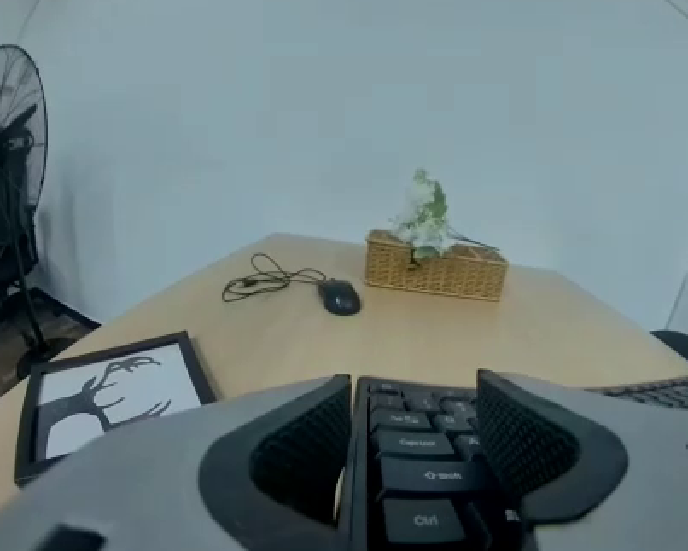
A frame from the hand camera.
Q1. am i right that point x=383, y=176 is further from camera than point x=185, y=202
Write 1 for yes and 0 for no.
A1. 0

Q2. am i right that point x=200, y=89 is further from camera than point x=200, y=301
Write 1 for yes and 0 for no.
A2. 1

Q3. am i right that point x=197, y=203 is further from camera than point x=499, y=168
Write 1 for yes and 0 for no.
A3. 1

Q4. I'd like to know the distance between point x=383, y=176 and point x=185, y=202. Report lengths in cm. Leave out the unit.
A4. 71.2

